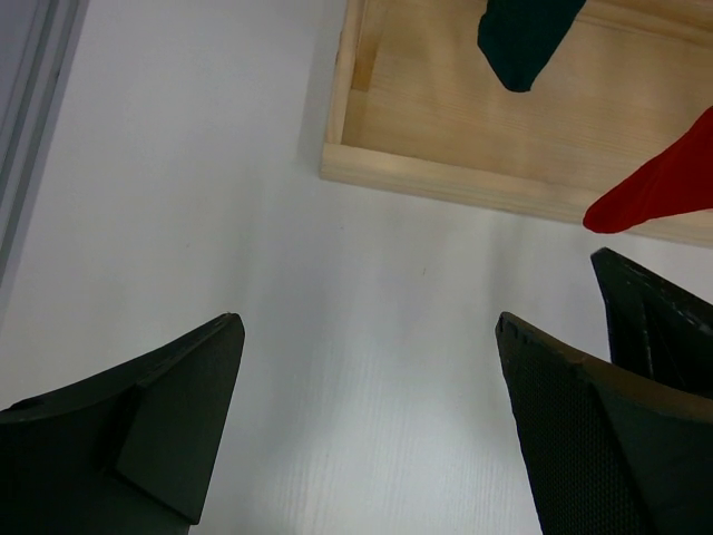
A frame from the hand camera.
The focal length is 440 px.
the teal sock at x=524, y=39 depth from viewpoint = 28.3 cm
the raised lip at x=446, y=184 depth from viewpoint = 37.5 cm
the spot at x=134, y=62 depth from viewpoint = 40.3 cm
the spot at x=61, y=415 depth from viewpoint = 6.6 cm
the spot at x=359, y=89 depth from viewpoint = 41.7 cm
